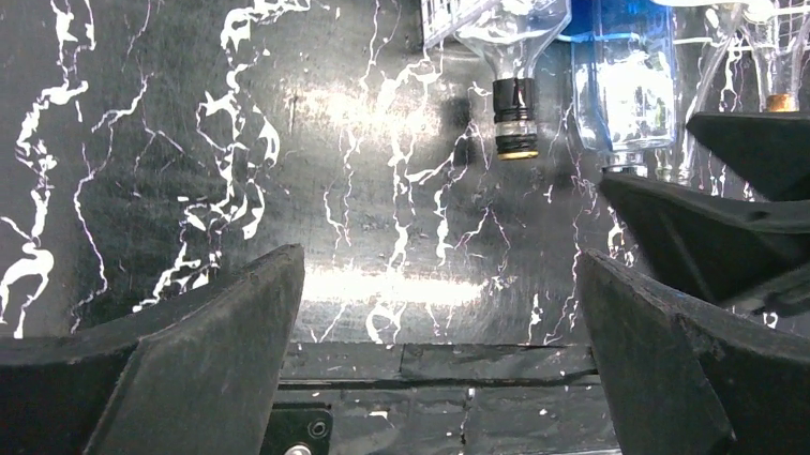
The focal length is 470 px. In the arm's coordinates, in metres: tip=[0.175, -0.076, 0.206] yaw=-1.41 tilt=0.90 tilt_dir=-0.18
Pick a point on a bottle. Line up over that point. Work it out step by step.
Bottle: pixel (499, 34)
Going straight down, the gripper lands at: (335, 215)
Gap right in the image ≈ 0.098 m
Gap up in the image ≈ 0.121 m
Image right, in the arm's axes = (cos(yaw), sin(yaw)) = (cos(-1.41), sin(-1.41)) = (0.160, -0.987)
Image up, in the arm's axes = (-sin(yaw), cos(yaw)) = (0.987, 0.160)
Move = gap right × image right + gap up × image up = 0.098 × (0.160, -0.987) + 0.121 × (0.987, 0.160) = (0.135, -0.077) m
Target = tip + move = (0.175, -0.076) + (0.135, -0.077) = (0.310, -0.153) m
Length of the move = √(0.135² + (-0.077)²) = 0.155 m
Lined up before moving (within 0.02 m)? 0.155 ≥ 0.02, so no
